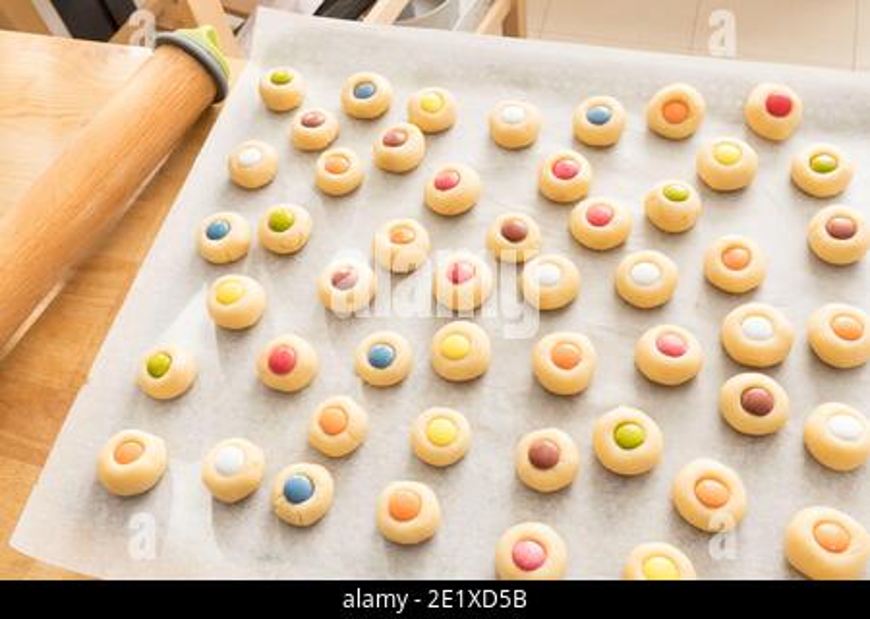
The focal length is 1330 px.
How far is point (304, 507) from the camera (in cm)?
54.8
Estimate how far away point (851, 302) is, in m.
0.585
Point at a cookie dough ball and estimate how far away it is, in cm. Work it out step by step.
Pixel: (708, 496)
Opposite edges: (679, 472), (741, 519)
Apparent span = sqrt((741 - 679)^2 + (519 - 472)^2) = 78 px
True span ≈ 3.1 cm
Distance from the camera = focal length * true span / apparent span = 1330 * 3.1 / 78 = 52.9 cm
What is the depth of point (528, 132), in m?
0.647
